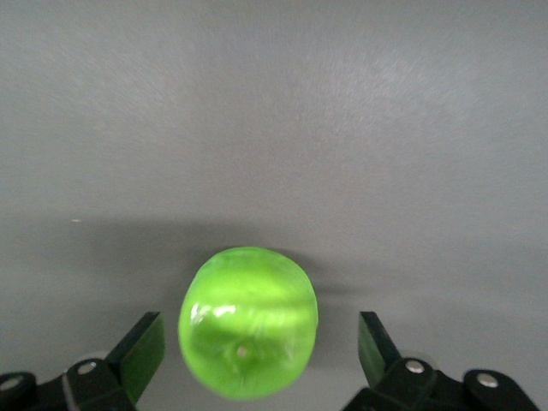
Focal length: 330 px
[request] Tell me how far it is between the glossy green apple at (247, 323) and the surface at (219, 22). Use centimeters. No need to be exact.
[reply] approx. 18 centimeters
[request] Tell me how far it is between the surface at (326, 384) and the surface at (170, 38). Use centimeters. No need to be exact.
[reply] approx. 26 centimeters
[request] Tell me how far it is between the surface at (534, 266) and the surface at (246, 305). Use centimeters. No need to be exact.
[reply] approx. 20 centimeters
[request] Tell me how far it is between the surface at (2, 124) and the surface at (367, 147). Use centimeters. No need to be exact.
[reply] approx. 24 centimeters
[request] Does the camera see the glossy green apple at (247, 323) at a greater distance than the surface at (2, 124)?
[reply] no
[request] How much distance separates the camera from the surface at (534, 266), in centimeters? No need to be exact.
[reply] approx. 22 centimeters
